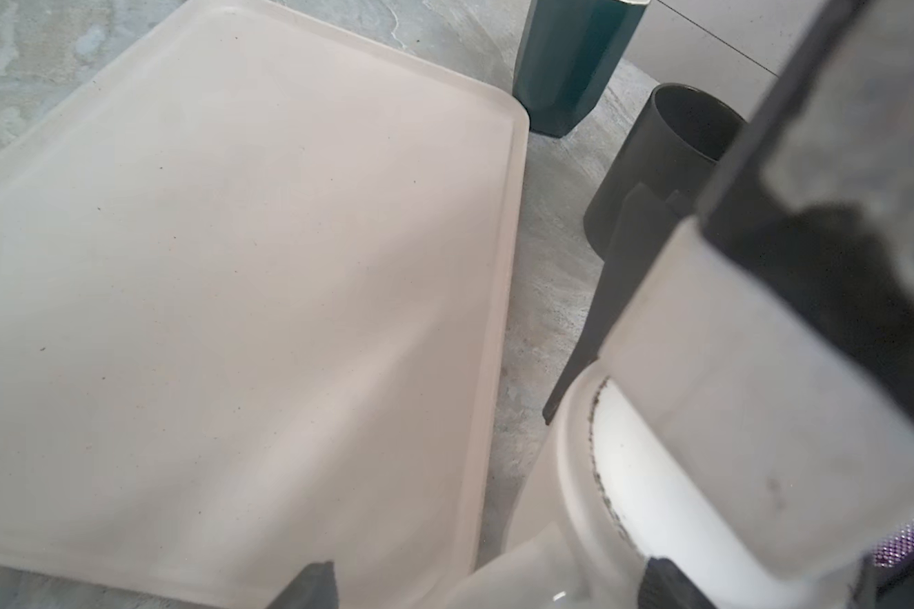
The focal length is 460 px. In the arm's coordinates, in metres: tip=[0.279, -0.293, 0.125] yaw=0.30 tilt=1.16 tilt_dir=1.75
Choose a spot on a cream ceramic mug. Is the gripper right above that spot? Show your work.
Cream ceramic mug: pixel (610, 507)
Going straight down, the gripper lands at: (464, 598)
Error right in the image ≈ 0.026 m
Error up in the image ≈ 0.013 m
Image right, in the arm's axes = (cos(yaw), sin(yaw)) = (cos(0.30), sin(0.30)) = (0.955, 0.296)
Image up, in the arm's axes = (-sin(yaw), cos(yaw)) = (-0.296, 0.955)
Move = error right × image right + error up × image up = 0.026 × (0.955, 0.296) + 0.013 × (-0.296, 0.955) = (0.021, 0.020) m
Target = tip + move = (0.279, -0.293) + (0.021, 0.020) = (0.300, -0.273) m
Distance to move = √(0.021² + 0.020²) = 0.029 m
Lined up (within 0.02 m)? 0.029 ≥ 0.02, so no
